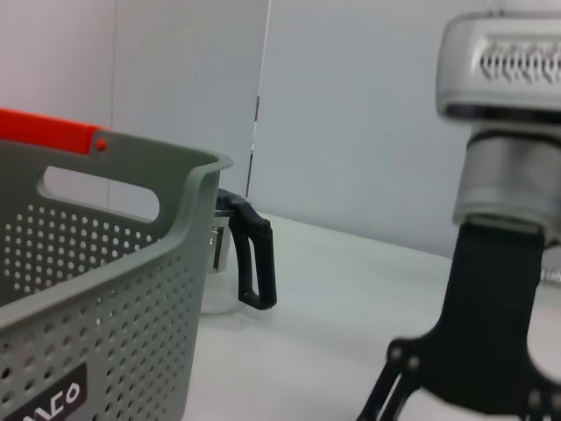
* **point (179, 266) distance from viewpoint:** 31.2 centimeters.
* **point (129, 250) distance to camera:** 41.3 centimeters.
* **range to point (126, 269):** 24.5 centimeters.
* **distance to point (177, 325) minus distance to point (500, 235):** 4.5 centimeters.
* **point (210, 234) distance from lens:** 35.0 centimeters.
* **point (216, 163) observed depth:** 32.7 centimeters.
